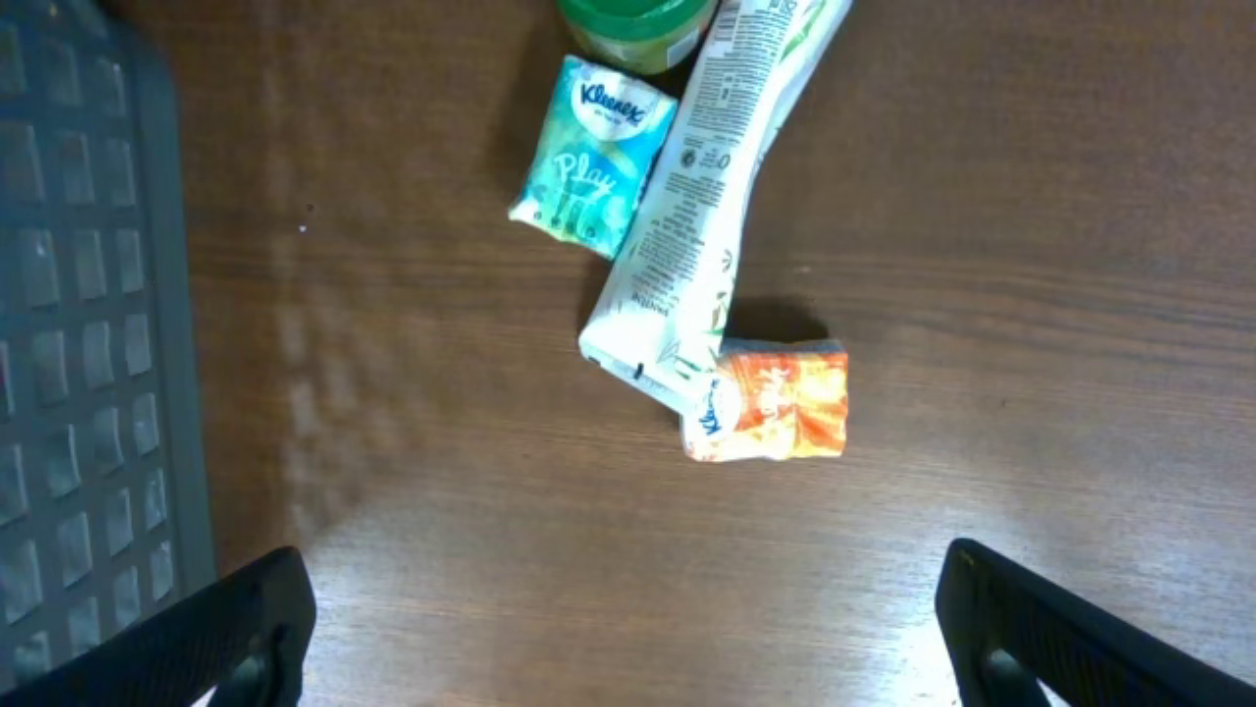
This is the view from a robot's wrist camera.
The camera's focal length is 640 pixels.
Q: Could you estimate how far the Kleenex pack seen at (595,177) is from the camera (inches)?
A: about 11in
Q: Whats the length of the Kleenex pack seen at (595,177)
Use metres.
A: about 0.08m
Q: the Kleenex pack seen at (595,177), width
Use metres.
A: about 0.05m
